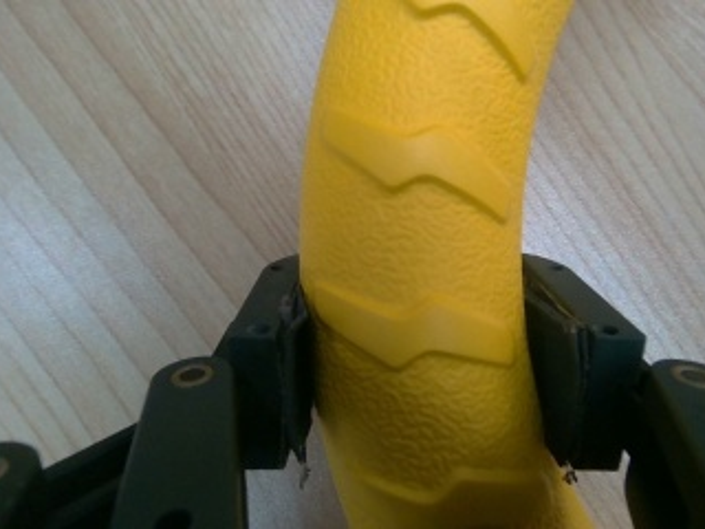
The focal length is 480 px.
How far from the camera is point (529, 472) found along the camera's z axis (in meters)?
0.066

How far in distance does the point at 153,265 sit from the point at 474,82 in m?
0.082

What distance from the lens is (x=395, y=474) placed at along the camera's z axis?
0.214 ft

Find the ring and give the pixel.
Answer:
(424,219)

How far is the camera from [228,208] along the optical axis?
0.111m

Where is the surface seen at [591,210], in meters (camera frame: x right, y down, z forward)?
(0.054, -0.012, 0.106)

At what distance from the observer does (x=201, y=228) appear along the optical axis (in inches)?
4.41

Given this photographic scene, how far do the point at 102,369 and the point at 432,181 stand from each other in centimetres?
9.4

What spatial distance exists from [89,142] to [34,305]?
0.133 ft

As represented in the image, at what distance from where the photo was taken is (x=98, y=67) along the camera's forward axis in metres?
0.113

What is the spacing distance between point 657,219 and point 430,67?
0.234 feet

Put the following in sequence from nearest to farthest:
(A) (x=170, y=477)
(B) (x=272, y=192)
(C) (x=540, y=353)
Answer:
(A) (x=170, y=477) < (C) (x=540, y=353) < (B) (x=272, y=192)

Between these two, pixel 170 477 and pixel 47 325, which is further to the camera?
pixel 47 325

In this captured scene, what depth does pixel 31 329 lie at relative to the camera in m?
0.116

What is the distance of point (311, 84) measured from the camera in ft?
0.359

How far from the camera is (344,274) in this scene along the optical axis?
0.213 ft

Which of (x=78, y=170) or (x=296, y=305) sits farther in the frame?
(x=78, y=170)

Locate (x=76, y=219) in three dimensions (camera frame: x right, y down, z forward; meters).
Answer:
(-0.065, -0.011, 0.114)
